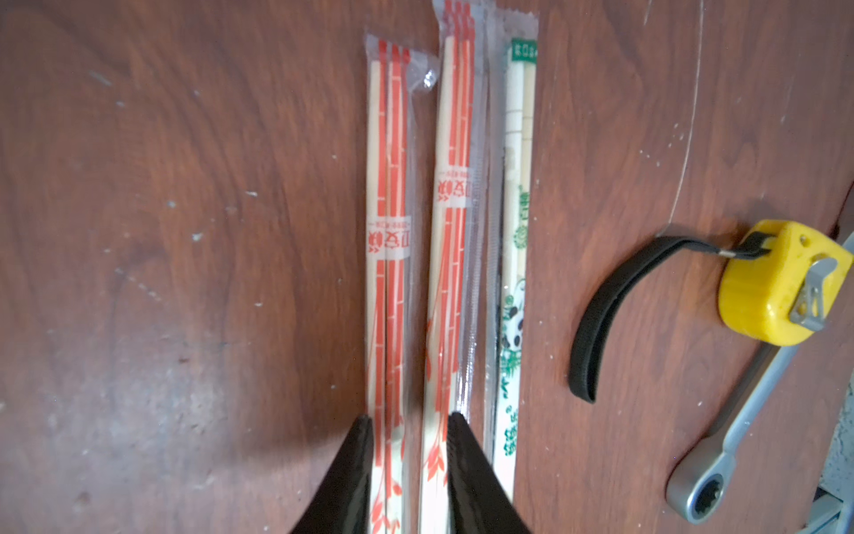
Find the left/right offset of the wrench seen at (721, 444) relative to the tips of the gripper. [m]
0.178 m to the right, more or less.
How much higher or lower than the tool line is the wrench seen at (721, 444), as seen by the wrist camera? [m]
Just 0.079 m down.
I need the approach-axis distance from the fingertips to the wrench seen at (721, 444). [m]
The wrench seen at (721, 444) is 0.052 m ahead.
